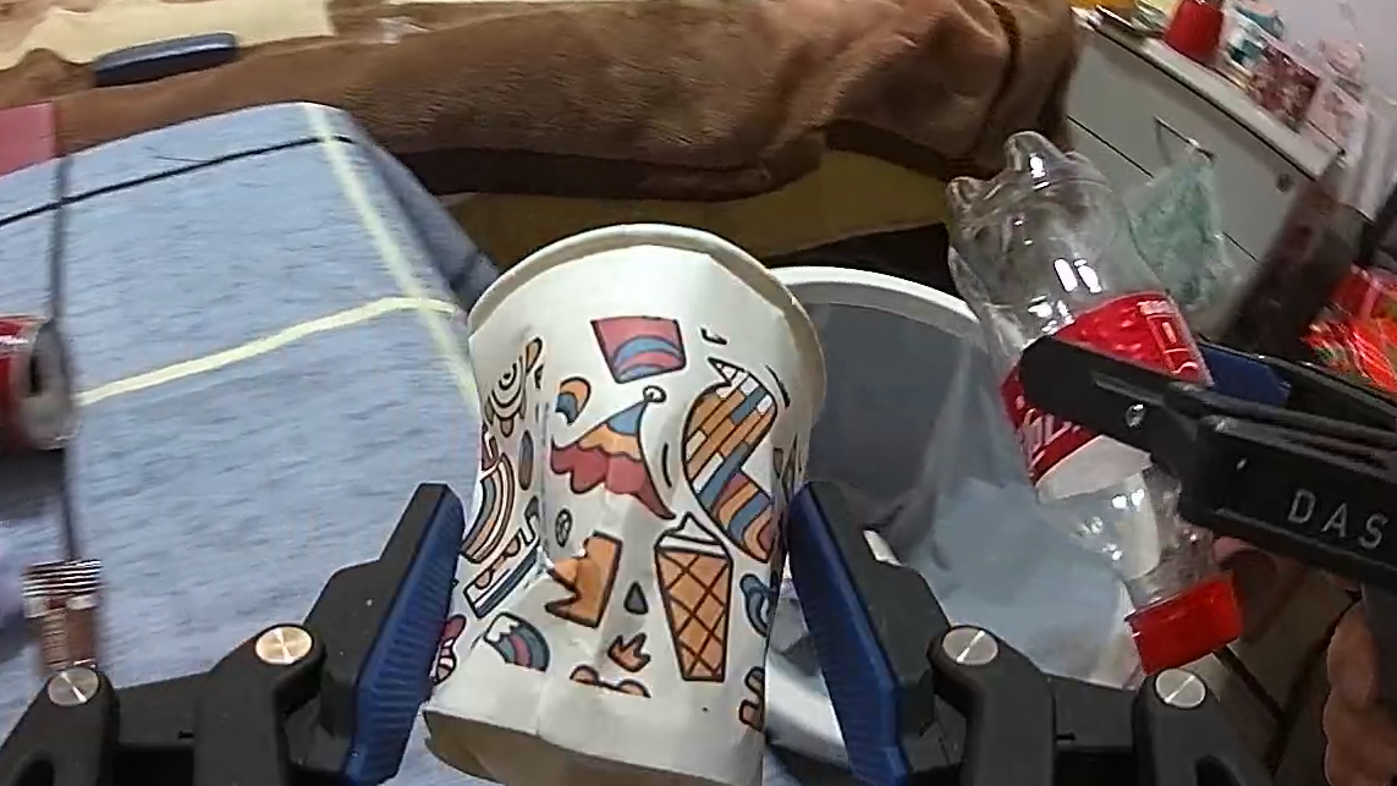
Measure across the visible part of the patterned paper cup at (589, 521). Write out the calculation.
True size ≈ 4.3 cm
Edges: (470, 508), (779, 542)
Size in pixels = √((779 - 470)² + (542 - 508)²) = 311 px
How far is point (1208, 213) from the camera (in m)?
0.72
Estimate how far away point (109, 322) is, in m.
0.26
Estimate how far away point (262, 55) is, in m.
0.59
